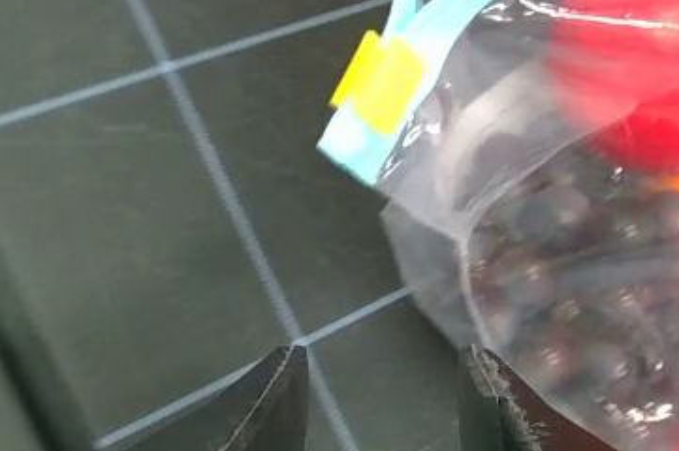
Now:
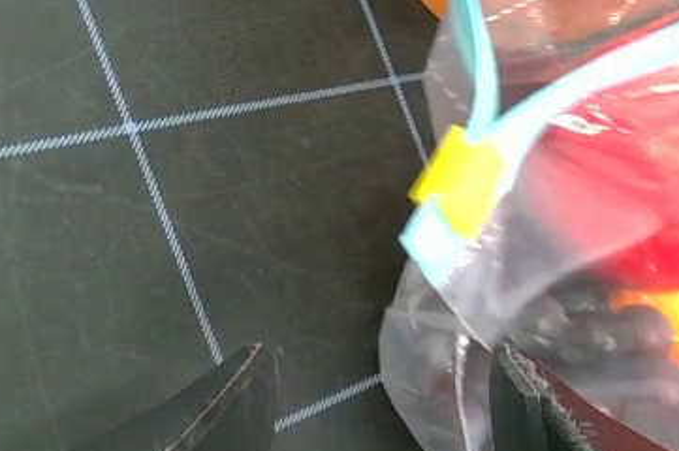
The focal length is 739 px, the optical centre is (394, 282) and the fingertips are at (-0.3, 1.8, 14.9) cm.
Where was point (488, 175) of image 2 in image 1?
[403, 73]
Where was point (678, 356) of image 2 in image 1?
out of view
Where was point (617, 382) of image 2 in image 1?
[636, 267]
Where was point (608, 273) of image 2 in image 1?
[624, 159]
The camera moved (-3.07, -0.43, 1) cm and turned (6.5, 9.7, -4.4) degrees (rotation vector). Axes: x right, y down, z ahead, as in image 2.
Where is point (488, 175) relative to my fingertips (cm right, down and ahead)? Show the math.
In image 1: (403, 73)
Lens distortion: small
Without the rotation = (403, 73) rotated by (-6.5, -9.7, 4.4) degrees = (291, 156)
Disparity in x = 291 − 488 = -197 px
Pixels from centre = 291 − 394 = -103 px
Depth = (focal length × move right − pixels from centre × move ahead) / disparity = (739 × (-3.07) − (-103) × 1) / (-197) = (-2268.73 − (-103)) / (-197) = -2165.73 / (-197) = 11.0 cm
Right of the camera = (x − centre x) × depth / focal length = (488 − 394) × 11.0 / 739 = 1.4 cm
Down from the camera = (y − centre y) × depth / focal length = (175 − 282) × 11.0 / 739 = -1.6 cm
Offset = (right, down, depth) − fingertips = (1.4, -1.6, 11.0) − (-0.3, 1.8, 14.9) = (1.7, -3.4, -3.9) cm
Would the fingertips close on that exact spot? no
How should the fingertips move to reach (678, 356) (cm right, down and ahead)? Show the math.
In image 1: out of view, so can't triangulate
Estimated depth ≈ 22.6 cm
Right of the camera = (x − centre x) × depth / focal length = (678 − 394) × 22.6 / 739 = 8.7 cm
Down from the camera = (y − centre y) × depth / focal length = (356 − 282) × 22.6 / 739 = 2.3 cm
Offset = (right, down, depth) − fingertips = (8.7, 2.3, 22.6) − (-0.3, 1.8, 14.9) = (9.0, 0.5, 7.7) cm
Would the fingertips close on that exact spot? no
